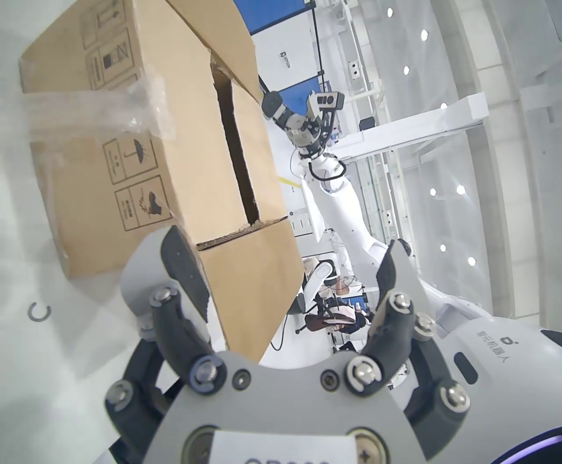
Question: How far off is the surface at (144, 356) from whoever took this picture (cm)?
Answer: 7.4 cm

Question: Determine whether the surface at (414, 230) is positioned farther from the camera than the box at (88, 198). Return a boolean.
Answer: true

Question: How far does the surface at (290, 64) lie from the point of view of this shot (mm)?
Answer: 3120 mm

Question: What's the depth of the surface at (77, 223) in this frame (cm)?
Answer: 17.9 cm

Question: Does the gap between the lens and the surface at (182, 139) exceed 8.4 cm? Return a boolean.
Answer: true

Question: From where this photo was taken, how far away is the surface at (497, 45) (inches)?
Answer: 136.3 in

